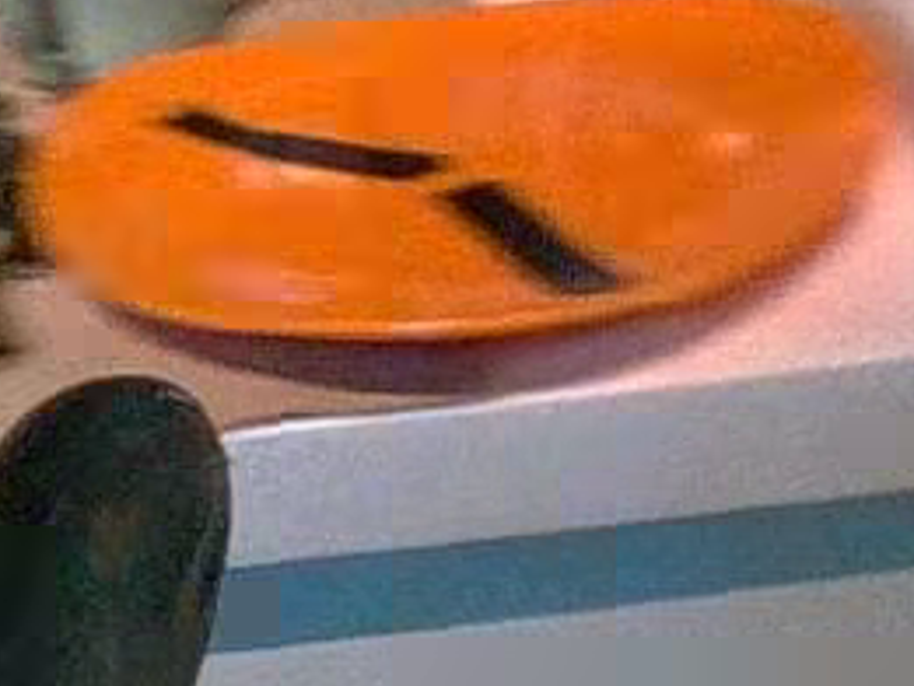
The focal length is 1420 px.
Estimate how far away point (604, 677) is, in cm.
34.0
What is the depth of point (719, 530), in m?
0.315
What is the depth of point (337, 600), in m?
0.325
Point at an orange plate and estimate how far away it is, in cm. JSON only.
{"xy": [485, 173], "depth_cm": 37.4}
